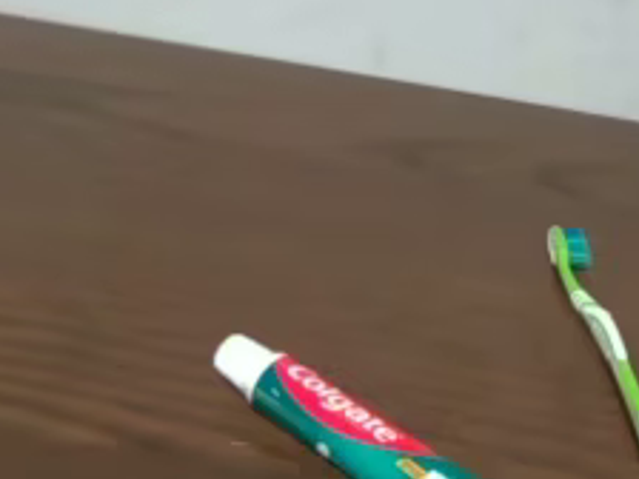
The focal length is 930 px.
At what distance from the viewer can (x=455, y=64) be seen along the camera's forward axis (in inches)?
23.68

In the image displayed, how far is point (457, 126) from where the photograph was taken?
566 mm

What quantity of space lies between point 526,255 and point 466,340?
0.078 m

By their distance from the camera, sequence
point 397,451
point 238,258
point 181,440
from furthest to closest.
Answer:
point 238,258
point 181,440
point 397,451

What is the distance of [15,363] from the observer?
0.368 m

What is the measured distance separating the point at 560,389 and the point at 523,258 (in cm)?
9.7

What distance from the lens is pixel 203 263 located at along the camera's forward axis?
430 millimetres

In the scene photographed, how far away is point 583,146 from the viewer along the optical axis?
0.558m

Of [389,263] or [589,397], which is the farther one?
[389,263]

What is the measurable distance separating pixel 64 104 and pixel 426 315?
25.9 cm

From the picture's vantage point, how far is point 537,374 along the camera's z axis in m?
0.376

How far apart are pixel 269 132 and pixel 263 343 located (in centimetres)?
18.5

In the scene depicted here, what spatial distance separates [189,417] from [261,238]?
0.123 m

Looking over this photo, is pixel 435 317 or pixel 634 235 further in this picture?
pixel 634 235

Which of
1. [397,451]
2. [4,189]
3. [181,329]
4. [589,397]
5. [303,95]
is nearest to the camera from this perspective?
[397,451]

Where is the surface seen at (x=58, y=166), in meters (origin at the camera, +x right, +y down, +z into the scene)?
(-0.126, -0.036, 0.492)

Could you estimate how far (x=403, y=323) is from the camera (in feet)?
1.316

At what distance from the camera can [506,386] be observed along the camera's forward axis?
0.370 m

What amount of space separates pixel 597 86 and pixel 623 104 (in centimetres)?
2.1

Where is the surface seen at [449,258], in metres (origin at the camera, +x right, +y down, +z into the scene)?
(0.064, 0.009, 0.447)

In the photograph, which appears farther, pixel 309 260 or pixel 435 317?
pixel 309 260

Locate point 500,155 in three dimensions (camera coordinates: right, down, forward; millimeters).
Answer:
(108, -50, 541)

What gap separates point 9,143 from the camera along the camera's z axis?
50.8cm
